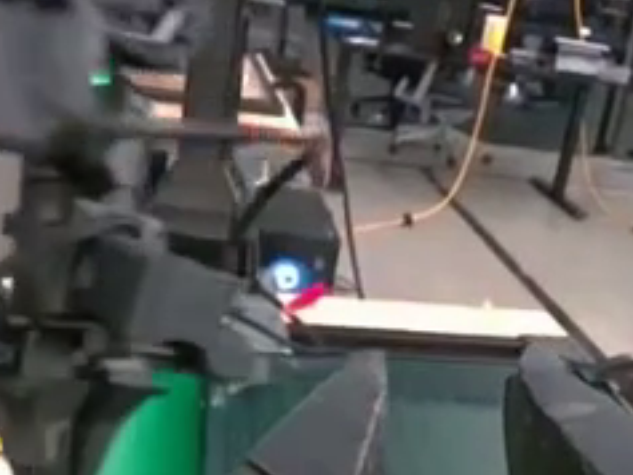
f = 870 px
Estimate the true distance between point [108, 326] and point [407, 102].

They're about 4.879 m apart.

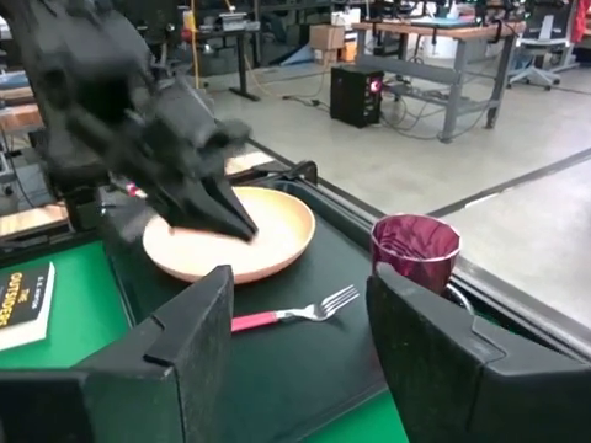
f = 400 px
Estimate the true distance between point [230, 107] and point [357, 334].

They're about 4.382 m apart.

